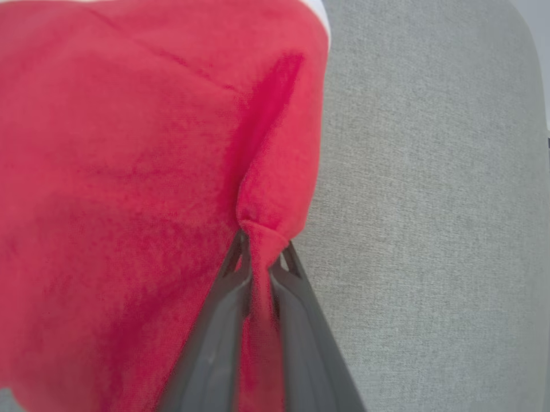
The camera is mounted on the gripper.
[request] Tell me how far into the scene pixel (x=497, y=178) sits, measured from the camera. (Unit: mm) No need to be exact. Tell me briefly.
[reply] Pixel (x=497, y=178) sits about 220 mm away.
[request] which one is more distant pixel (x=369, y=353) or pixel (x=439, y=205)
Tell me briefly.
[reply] The farther one is pixel (x=439, y=205).
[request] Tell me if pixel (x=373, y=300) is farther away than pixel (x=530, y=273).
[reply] no
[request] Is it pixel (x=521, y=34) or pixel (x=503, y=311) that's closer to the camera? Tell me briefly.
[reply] It's pixel (x=503, y=311).
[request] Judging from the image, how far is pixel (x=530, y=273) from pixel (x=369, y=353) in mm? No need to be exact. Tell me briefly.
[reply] About 167 mm.
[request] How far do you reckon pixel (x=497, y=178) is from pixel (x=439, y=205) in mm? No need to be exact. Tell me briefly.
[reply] Around 72 mm, point to point.
